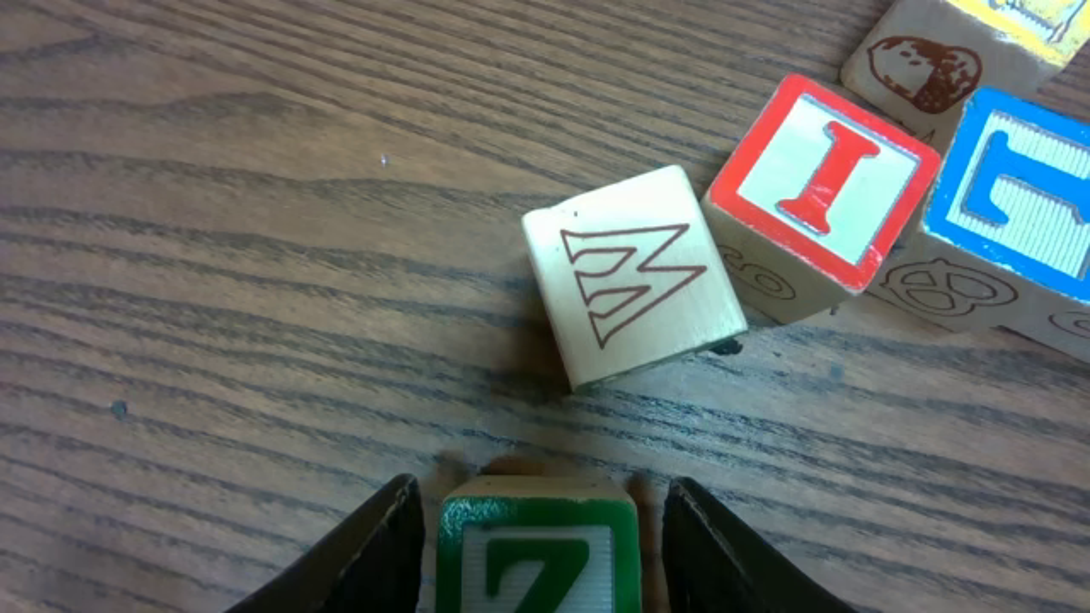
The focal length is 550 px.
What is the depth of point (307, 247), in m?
0.12
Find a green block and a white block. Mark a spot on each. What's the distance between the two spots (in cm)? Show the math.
Green block: pixel (539, 533), depth ≈ 8.1 cm
White block: pixel (641, 303), depth ≈ 8.8 cm
Gap across the image ≈ 3.8 cm
Depth gap = 8.8 - 8.1 = 0.7 cm
Straight-line distance = √(gap across the image² + depth gap²) = √(3.8² + 0.7²) = 3.9 cm
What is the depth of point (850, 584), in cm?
10.6
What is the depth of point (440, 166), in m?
0.13
